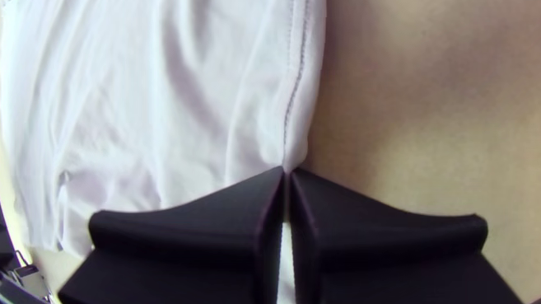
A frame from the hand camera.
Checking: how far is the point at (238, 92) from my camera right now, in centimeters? I'd say 14.2 centimeters.
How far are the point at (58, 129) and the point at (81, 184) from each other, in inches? They're about 2.5 inches apart.
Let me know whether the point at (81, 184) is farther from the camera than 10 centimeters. Yes
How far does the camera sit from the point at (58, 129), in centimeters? Somewhere near 21.4 centimeters.
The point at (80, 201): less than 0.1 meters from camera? No
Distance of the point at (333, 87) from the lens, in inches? 5.0 inches from the camera.
